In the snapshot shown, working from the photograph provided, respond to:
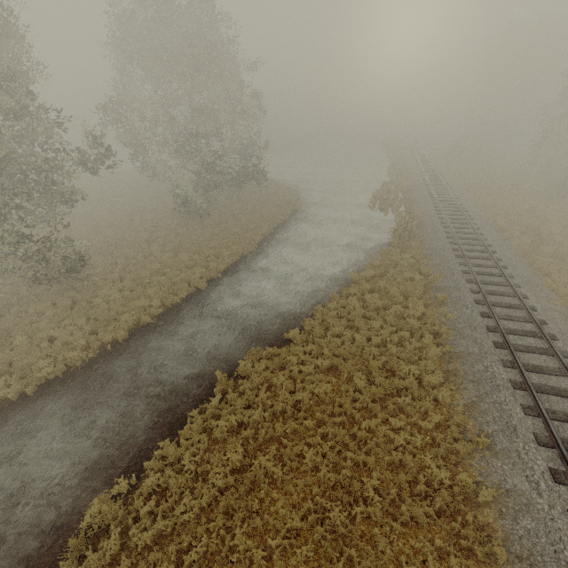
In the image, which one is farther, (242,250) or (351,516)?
(242,250)

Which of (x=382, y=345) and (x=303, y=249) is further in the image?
(x=303, y=249)

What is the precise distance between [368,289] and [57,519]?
15.1m

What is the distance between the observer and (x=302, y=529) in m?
7.49

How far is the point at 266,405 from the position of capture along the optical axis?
10328mm

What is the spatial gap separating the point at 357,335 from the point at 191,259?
13528 millimetres

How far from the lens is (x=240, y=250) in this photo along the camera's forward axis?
2109cm

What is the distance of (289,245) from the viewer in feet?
73.9

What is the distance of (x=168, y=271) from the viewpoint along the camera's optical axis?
19281 millimetres

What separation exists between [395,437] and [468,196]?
2783 cm

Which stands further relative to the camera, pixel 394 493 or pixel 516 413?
pixel 516 413

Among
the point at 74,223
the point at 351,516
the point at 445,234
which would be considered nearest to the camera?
the point at 351,516

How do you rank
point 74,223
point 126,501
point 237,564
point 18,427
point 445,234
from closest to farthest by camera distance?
point 237,564, point 126,501, point 18,427, point 445,234, point 74,223

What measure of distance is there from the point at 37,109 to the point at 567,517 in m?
26.7

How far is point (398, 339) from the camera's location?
1227cm

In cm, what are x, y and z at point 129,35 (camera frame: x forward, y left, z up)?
(2056, 1121, 1796)

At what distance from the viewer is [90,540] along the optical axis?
7.45 metres

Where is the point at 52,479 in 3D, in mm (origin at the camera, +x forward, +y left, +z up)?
(8938, 7276, -6158)

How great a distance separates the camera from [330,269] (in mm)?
19016

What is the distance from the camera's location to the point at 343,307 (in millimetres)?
15297

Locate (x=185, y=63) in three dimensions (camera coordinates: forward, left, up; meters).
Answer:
(20.31, 7.01, 15.77)

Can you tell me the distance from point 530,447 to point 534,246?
16024 mm
